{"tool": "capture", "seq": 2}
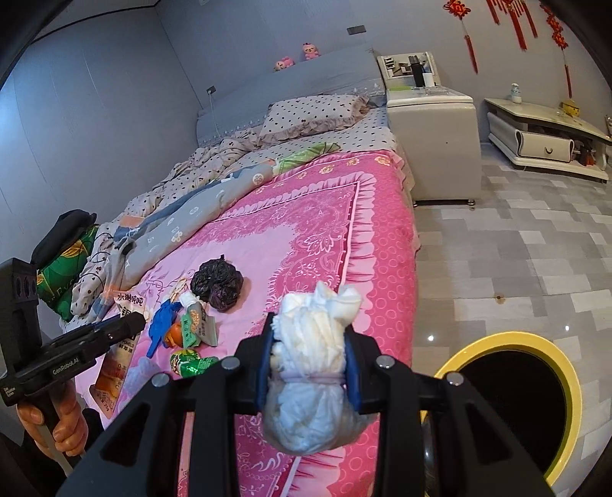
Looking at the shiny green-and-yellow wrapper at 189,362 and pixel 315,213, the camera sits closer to the shiny green-and-yellow wrapper at 189,362.
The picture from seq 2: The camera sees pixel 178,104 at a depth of 1.93 meters.
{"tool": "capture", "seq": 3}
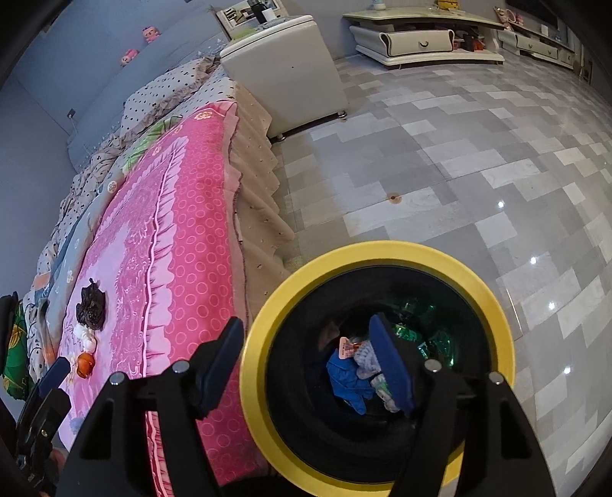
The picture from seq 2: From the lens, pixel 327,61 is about 1.45 meters away.
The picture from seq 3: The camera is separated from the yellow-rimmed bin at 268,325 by 0.24 meters.
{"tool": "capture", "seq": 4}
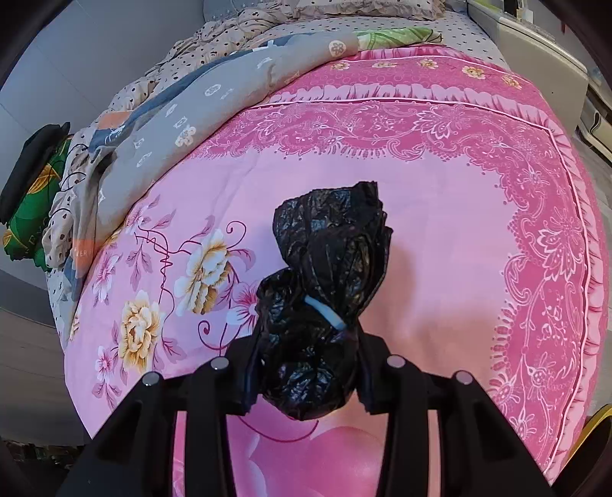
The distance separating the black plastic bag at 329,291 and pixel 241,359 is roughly 0.05 meters.
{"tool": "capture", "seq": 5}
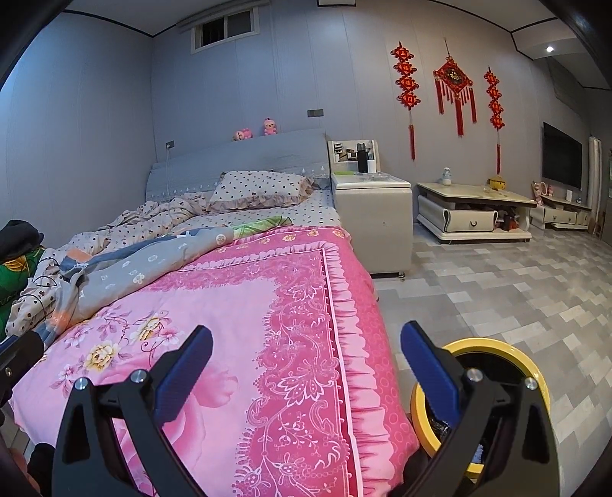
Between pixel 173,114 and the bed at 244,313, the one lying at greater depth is pixel 173,114.
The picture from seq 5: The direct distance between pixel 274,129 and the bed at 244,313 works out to 2.19 meters.
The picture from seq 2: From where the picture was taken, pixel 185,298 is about 0.42 meters away.
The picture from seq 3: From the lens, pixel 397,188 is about 0.79 meters away.
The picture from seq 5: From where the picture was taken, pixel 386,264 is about 1.42 meters away.
